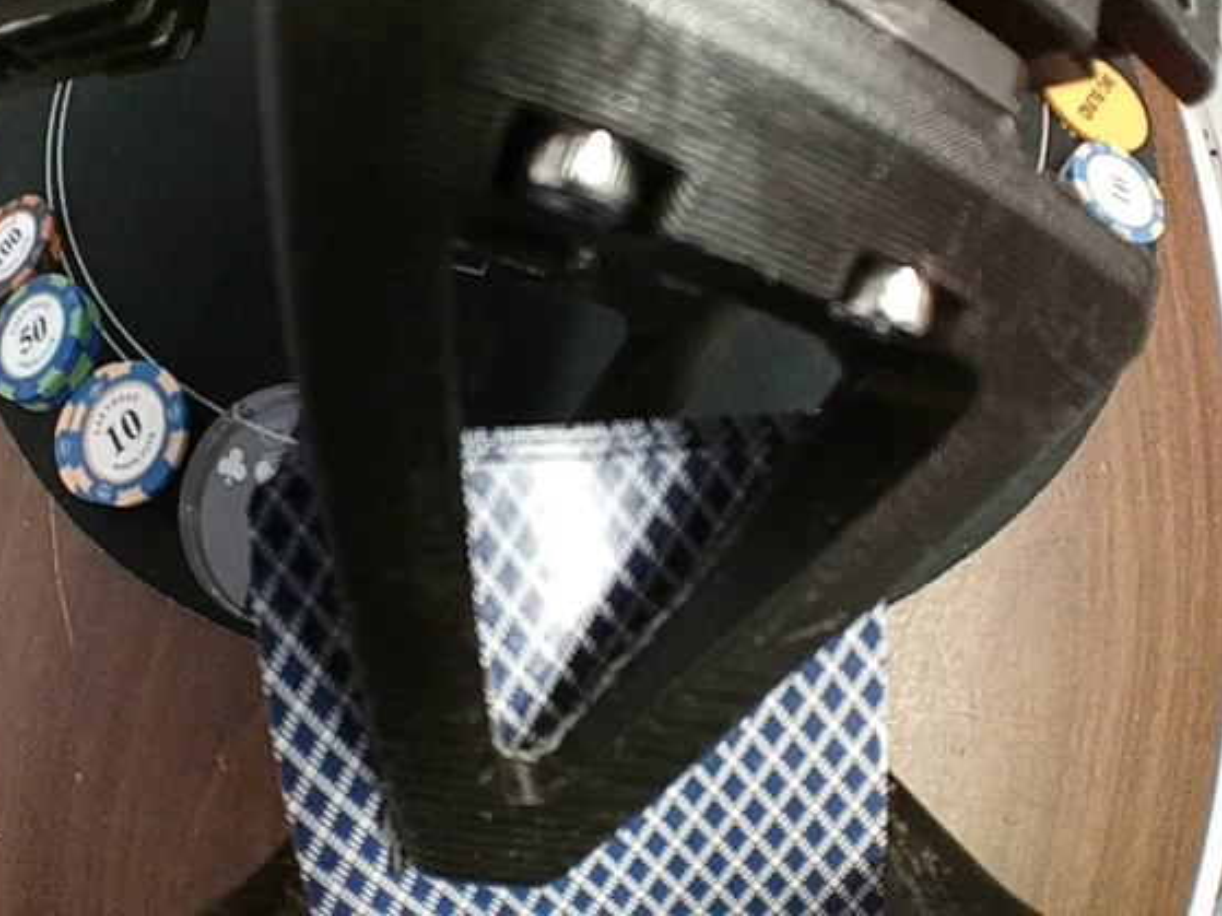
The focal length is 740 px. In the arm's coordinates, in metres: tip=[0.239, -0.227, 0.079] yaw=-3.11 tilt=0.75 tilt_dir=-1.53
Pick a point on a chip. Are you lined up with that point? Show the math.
Chip: at (123, 429)
Where the gripper would land if lowered straight down: (623, 795)
Gap right in the image: about -0.132 m
Gap up in the image: about 0.068 m
Image right, in the arm's axes = (cos(yaw), sin(yaw)) = (cos(-3.11), sin(-3.11)) = (-1.000, -0.032)
Image up, in the arm's axes = (-sin(yaw), cos(yaw)) = (0.032, -1.000)
Move = gap right * image right + gap up * image up = -0.132 * (-1.000, -0.032) + 0.068 * (0.032, -1.000) = (0.134, -0.064) m
Goal = tip + move = (0.239, -0.227) + (0.134, -0.064) = (0.373, -0.291) m
Distance to move = sqrt(0.134^2 + (-0.064)^2) = 0.148 m
Lined up (within 0.02 m)? 0.148 >= 0.02, so no
